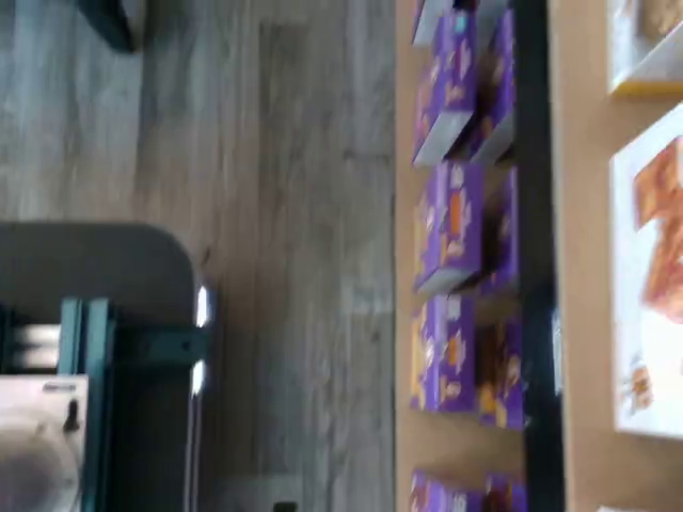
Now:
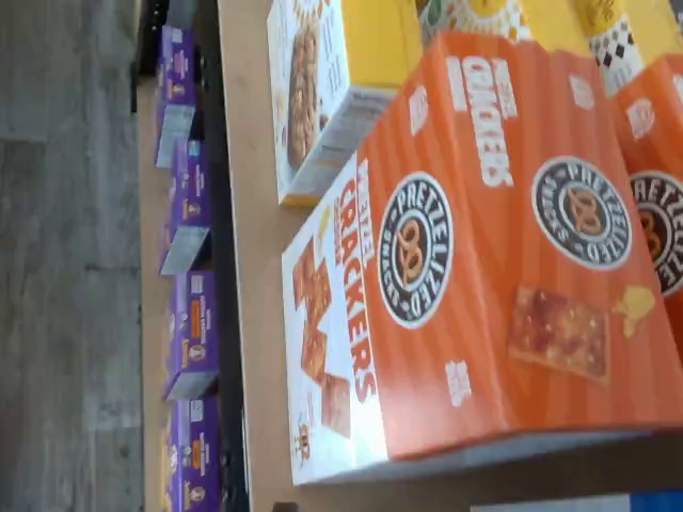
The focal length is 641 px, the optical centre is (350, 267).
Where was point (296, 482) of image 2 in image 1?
[620, 429]
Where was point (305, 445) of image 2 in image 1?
[643, 392]
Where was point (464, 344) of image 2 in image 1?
out of view
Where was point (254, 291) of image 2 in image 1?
[574, 201]
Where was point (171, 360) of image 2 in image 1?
[428, 253]
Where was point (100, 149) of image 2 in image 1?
[357, 31]
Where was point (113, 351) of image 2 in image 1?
[367, 238]
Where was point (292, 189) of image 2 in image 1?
[635, 72]
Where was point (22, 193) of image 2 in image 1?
[287, 80]
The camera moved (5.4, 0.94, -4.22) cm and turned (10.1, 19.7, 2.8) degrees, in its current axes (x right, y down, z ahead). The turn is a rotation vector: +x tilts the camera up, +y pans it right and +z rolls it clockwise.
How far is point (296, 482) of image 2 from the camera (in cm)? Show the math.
In image 1: (620, 429)
Lens distortion: small
Corrected for the turn = (620, 429) rotated by (-10.1, -19.7, -2.8) degrees = (403, 530)
Shift in x = 403 − 296 = 107 px
Pixels from centre = 403 − 350 = 53 px
Depth = (focal length × move right − pixels from centre × move ahead) ÷ shift = (641 × 5.4 − 53 × (-4.22)) ÷ 107 = (3461.4 − (-223.66)) ÷ 107 = 3685.06 ÷ 107 = 34.4 cm
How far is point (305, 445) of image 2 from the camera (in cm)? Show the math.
In image 1: (643, 392)
Lens distortion: small
Corrected for the turn = (643, 392) rotated by (-10.1, -19.7, -2.8) degrees = (420, 489)
Shift in x = 420 − 305 = 115 px
Pixels from centre = 420 − 350 = 70 px
Depth = (focal length × move right − pixels from centre × move ahead) ÷ shift = (641 × 5.4 − 70 × (-4.22)) ÷ 115 = (3461.4 − (-295.4)) ÷ 115 = 3756.8 ÷ 115 = 32.7 cm
